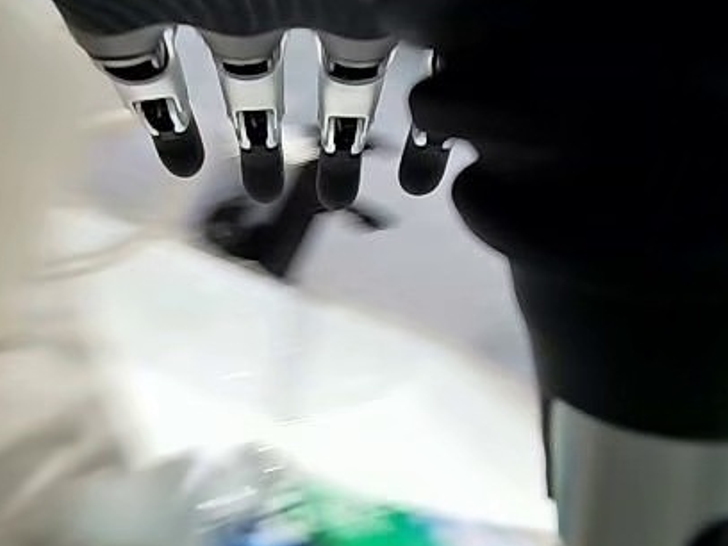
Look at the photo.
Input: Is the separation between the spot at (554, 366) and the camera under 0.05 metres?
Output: No.
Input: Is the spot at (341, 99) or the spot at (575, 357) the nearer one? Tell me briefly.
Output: I'd say the spot at (575, 357).
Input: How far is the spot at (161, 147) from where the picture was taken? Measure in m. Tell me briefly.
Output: Depth: 0.159 metres.
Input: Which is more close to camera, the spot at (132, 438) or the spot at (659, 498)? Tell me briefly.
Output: The spot at (659, 498), it seems.
